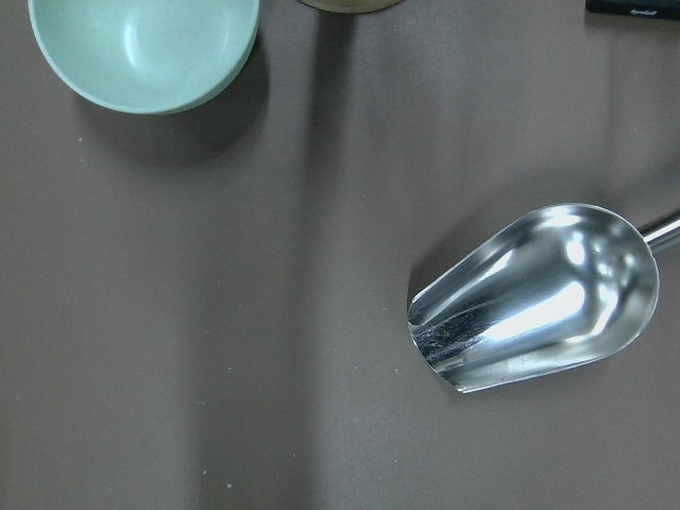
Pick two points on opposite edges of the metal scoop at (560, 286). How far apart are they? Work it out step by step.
Actual size ≈ 14.8 cm
Edge pixels: (409, 330), (653, 260)
Size in pixels = √((653 − 409)² + (330 − 260)²) = 254 px
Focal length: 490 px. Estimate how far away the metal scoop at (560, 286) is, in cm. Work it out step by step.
Distance from the camera = focal length × actual size ÷ size in pixels = 490 × 14.8 ÷ 254 = 28.6 cm
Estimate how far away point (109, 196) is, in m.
0.34
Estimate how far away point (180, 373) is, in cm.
33.9
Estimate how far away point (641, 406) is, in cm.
32.5
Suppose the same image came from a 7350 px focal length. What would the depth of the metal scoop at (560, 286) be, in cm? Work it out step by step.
Distance from the camera = focal length × actual size ÷ size in pixels = 7350 × 14.8 ÷ 254 = 428.3 cm
